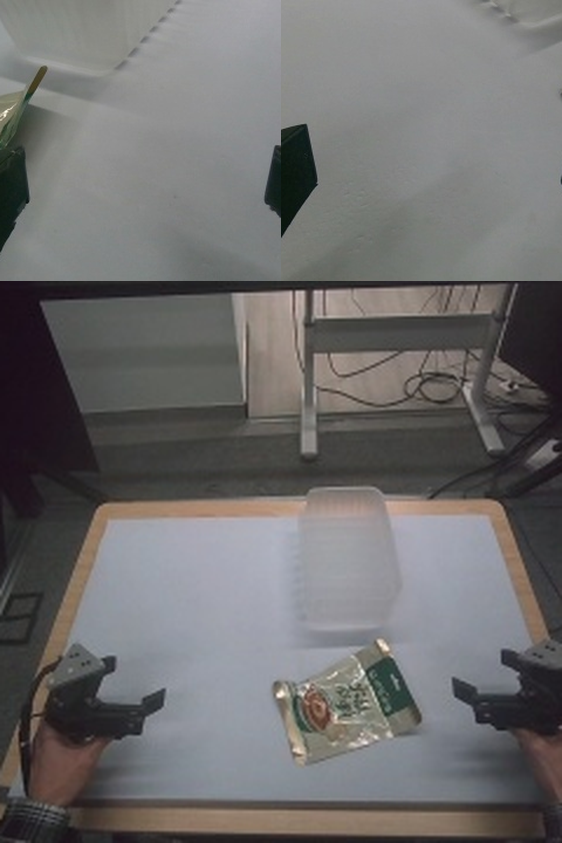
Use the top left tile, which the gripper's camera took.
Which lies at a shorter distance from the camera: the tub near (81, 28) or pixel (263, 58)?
The tub near (81, 28)

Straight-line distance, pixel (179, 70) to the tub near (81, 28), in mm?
Approx. 94 millimetres

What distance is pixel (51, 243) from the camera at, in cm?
Approx. 14.3 centimetres

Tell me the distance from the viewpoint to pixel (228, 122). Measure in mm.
Approx. 194 millimetres

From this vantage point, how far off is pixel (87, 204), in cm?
Approx. 15.8 centimetres

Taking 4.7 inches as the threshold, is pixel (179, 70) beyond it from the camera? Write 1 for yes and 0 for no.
1

